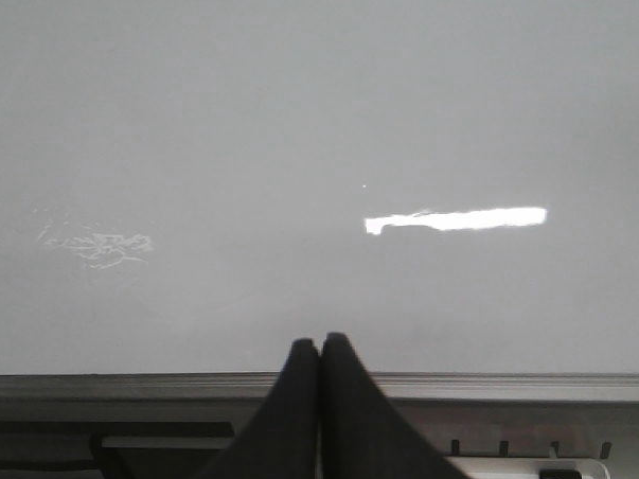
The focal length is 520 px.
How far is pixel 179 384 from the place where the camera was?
0.38 meters

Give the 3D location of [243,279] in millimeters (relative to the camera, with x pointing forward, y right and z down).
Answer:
(374, -55, 29)

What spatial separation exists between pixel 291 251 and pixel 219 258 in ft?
0.18

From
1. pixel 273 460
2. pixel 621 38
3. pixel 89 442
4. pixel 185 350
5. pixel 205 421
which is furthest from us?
pixel 89 442

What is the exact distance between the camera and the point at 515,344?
0.34m

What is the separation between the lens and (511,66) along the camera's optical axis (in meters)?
0.33

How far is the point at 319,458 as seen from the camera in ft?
0.28

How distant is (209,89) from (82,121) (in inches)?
4.04

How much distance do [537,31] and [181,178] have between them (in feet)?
0.85

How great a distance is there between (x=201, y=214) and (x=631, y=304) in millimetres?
292

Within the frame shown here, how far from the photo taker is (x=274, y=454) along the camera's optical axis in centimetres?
7.1

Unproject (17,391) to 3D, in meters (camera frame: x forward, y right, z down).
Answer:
(0.407, -0.233, 0.117)

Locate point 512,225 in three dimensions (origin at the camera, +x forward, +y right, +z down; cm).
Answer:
(33.9, 12.6, -0.9)

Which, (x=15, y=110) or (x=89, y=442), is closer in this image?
(x=15, y=110)

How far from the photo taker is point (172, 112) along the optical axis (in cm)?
37.9

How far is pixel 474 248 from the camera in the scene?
344 millimetres

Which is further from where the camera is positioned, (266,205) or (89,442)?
(89,442)

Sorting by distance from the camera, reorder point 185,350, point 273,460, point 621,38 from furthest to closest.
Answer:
point 185,350 > point 621,38 > point 273,460

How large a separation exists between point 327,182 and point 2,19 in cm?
28.4

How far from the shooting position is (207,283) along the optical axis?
0.38 metres

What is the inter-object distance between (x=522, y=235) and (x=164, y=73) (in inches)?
10.81

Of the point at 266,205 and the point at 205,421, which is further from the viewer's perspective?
the point at 205,421

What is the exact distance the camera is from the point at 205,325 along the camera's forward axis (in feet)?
1.25
